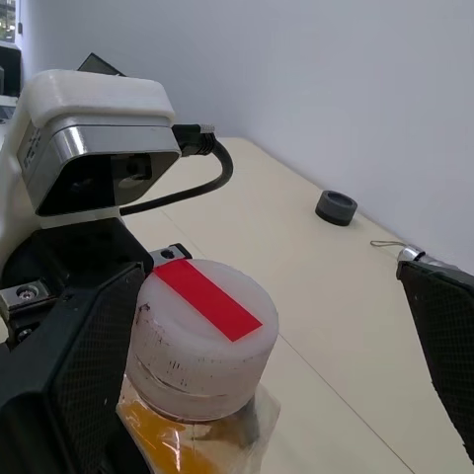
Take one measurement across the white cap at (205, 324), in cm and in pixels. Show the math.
True size ≈ 5.0 cm
Opposite edges: (188, 420), (217, 263)
Size in the image = sqrt((217 - 188)^2 + (420 - 263)^2) = 160 px
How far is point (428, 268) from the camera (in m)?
0.091
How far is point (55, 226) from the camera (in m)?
0.150
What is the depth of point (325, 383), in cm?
33.4
